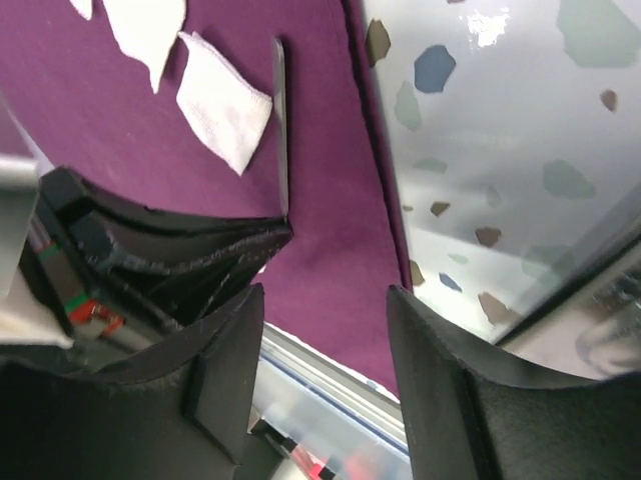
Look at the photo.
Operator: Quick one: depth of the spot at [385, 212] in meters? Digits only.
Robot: 0.168
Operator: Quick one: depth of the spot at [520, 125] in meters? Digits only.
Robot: 0.112
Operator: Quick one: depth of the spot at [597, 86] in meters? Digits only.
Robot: 0.094
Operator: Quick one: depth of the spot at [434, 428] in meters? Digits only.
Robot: 0.080
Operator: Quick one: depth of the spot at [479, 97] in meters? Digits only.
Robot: 0.114
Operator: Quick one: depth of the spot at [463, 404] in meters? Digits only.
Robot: 0.063
